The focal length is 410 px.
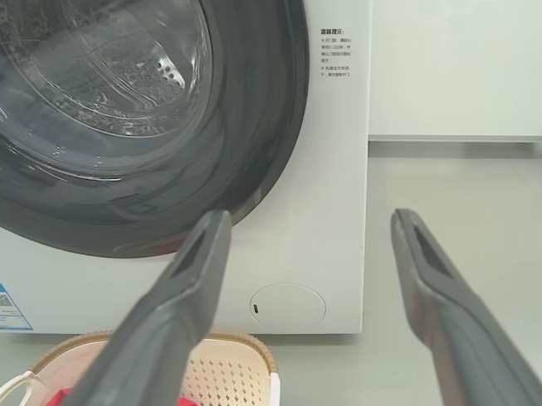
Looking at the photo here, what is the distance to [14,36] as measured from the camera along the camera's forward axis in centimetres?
48.1

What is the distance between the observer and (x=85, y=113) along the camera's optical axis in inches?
20.30

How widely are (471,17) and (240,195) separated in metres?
0.724

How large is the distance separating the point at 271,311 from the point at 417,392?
0.230 meters

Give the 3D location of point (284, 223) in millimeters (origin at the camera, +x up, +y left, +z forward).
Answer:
(-25, -17, 500)

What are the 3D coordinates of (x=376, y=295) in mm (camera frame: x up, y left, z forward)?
(-161, -183, 692)

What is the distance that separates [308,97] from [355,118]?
0.176 feet

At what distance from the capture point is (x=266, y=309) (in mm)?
584

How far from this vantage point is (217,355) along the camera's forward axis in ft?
1.654

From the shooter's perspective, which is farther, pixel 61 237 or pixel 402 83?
pixel 402 83

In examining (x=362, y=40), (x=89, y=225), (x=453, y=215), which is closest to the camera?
(x=362, y=40)

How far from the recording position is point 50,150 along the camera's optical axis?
0.518 m

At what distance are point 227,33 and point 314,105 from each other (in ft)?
0.349

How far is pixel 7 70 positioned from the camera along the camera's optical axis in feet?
1.637

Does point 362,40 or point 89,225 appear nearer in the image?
point 362,40

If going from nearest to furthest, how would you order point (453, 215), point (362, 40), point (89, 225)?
point (362, 40) → point (89, 225) → point (453, 215)

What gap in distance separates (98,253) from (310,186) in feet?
0.875

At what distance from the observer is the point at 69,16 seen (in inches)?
18.14

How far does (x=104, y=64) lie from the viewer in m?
0.487

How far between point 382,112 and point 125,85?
0.673 metres

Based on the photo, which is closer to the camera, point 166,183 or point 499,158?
point 166,183

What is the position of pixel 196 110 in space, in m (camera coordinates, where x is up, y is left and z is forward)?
(0.098, 0.077, 0.450)

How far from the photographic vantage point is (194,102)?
0.452m
